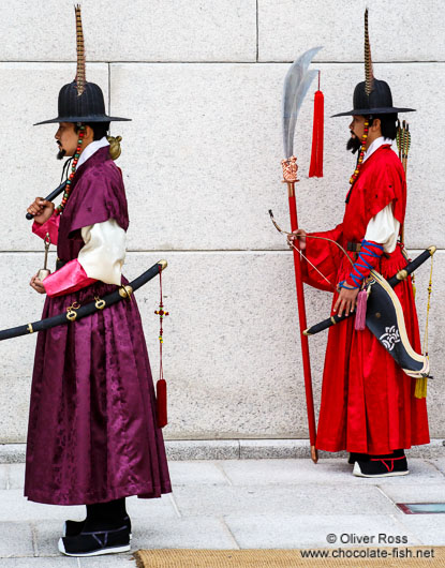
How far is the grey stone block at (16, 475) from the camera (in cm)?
1170.3
